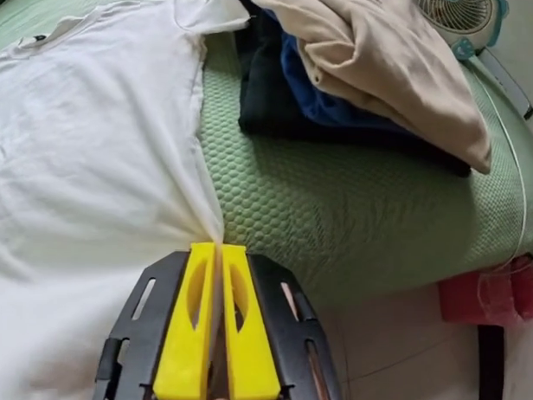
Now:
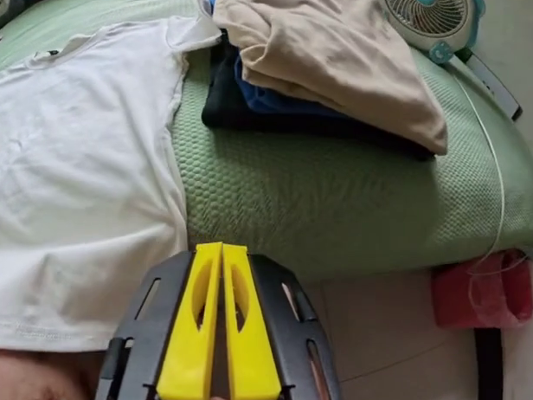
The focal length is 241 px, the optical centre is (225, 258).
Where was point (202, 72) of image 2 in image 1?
[225, 60]
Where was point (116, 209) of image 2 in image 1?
[131, 239]
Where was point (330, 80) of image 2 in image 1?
[413, 97]
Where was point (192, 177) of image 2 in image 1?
[230, 199]
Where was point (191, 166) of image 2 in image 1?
[228, 185]
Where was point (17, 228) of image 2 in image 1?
[7, 260]
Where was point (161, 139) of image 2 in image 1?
[190, 152]
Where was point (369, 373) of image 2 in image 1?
[378, 371]
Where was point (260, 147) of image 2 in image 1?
[308, 162]
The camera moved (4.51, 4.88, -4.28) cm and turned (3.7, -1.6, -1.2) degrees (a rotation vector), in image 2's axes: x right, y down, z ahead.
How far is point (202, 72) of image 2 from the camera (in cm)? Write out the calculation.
In image 1: (225, 60)
Lens distortion: too large to triangulate
Depth by eye ≈ 29.4 cm
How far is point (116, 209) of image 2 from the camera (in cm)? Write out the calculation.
In image 1: (131, 239)
Lens distortion: too large to triangulate
Depth by eye ≈ 23.9 cm
